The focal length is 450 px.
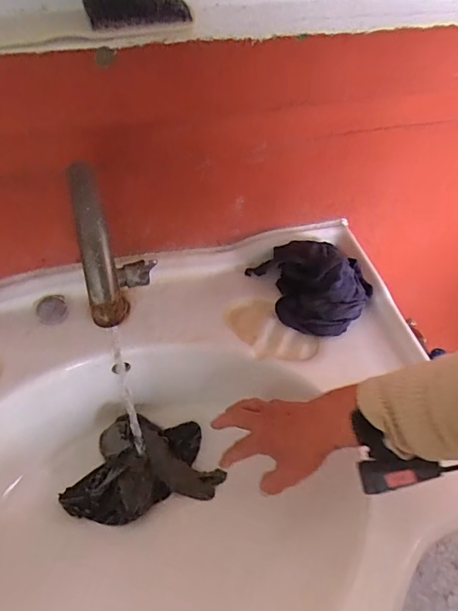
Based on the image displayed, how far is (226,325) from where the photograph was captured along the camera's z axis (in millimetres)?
576

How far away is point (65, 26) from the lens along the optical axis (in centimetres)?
34.2

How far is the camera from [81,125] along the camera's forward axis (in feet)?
1.35

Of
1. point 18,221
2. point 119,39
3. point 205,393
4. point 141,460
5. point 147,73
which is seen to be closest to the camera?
point 119,39

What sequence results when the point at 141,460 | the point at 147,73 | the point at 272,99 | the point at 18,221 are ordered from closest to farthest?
the point at 147,73, the point at 272,99, the point at 18,221, the point at 141,460

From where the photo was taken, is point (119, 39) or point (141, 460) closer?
point (119, 39)

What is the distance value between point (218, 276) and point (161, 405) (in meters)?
0.19

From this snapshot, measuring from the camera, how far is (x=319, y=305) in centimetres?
55.2

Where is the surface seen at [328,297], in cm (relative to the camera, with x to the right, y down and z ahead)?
(12.1, -0.9, 54.8)

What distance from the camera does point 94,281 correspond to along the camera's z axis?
314 millimetres

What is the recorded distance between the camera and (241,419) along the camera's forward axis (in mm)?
519

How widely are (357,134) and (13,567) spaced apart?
59.0 cm

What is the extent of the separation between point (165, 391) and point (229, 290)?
160mm

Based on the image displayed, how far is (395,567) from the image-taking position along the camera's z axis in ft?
1.36

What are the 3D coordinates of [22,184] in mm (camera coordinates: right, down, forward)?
(-211, -123, 458)

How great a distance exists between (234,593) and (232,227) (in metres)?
0.43

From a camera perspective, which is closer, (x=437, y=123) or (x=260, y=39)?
(x=260, y=39)

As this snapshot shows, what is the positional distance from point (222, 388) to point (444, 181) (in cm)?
45.4

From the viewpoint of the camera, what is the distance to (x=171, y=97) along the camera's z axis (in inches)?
16.28

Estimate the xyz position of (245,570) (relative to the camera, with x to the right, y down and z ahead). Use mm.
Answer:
(19, 291, 502)

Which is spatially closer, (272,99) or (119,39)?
(119,39)

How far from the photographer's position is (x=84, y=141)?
16.92 inches

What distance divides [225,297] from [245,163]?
17.2 cm
